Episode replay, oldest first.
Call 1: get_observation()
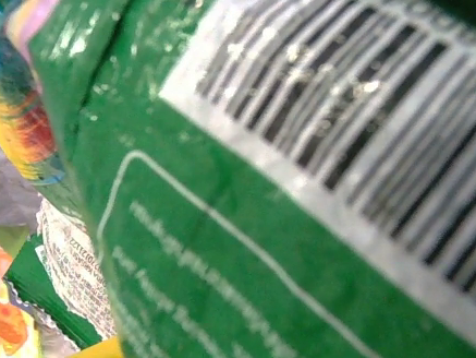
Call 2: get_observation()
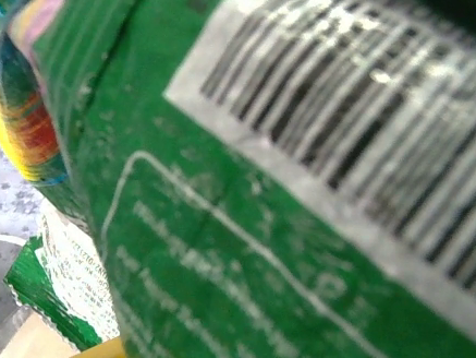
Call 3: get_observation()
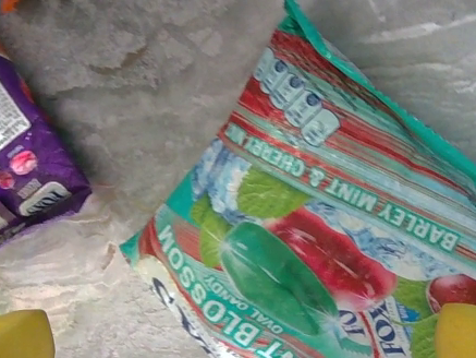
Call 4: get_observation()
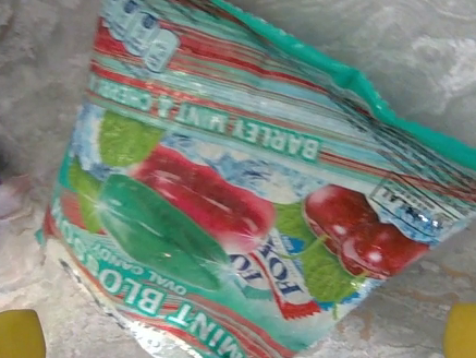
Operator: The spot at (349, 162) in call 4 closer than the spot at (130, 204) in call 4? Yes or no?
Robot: yes
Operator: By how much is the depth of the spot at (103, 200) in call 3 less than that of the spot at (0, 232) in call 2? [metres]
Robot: 0.441
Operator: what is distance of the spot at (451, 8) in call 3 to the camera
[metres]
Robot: 0.132
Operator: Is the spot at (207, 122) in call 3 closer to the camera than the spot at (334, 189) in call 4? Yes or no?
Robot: no
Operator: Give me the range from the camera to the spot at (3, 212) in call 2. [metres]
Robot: 0.680
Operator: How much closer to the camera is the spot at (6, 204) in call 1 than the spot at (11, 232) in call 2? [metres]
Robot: 0.262
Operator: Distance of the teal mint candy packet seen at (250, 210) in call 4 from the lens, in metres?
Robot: 0.121
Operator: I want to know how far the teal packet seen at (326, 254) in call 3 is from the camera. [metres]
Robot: 0.141
